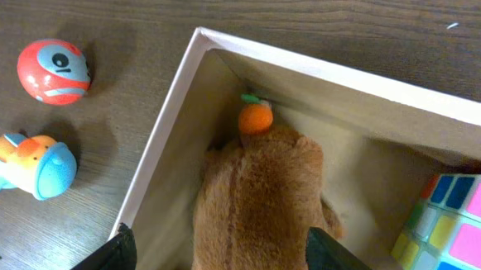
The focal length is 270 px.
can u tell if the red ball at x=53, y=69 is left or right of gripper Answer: left
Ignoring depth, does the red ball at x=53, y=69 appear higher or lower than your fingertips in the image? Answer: higher
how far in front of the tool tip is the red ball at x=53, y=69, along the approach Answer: 164 millimeters
